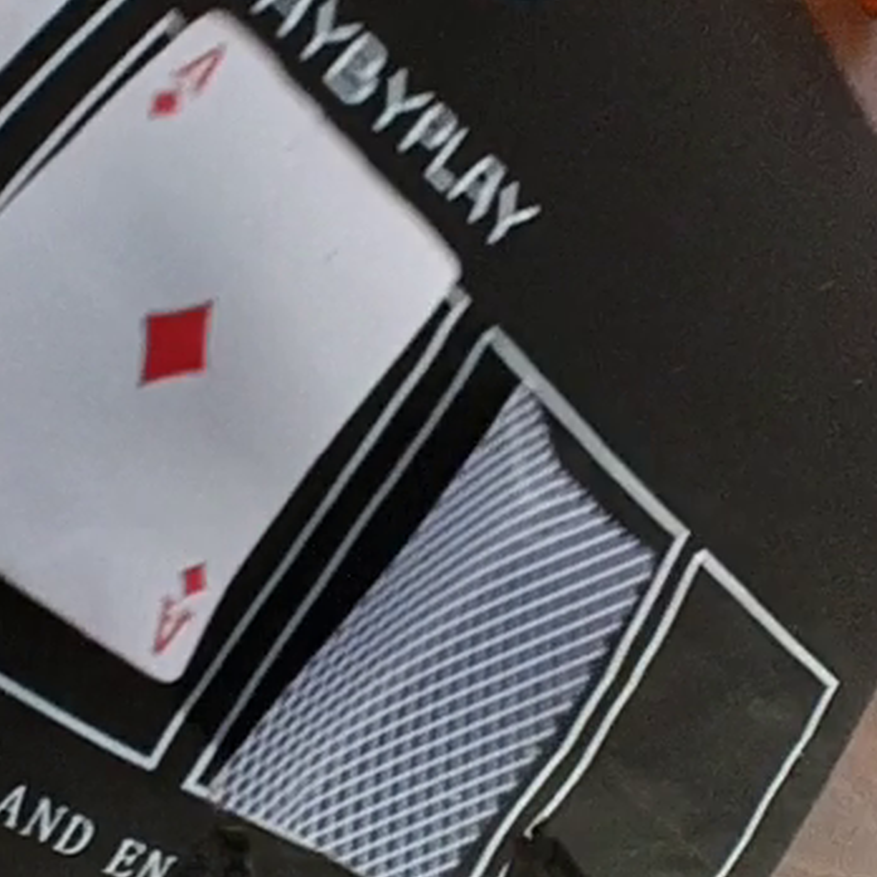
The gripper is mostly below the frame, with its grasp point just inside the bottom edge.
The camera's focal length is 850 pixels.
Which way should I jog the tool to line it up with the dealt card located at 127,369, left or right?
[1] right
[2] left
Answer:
2
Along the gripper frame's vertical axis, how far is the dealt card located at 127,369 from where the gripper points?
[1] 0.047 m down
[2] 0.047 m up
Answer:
2
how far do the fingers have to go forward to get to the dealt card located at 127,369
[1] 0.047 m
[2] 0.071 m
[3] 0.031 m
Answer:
1
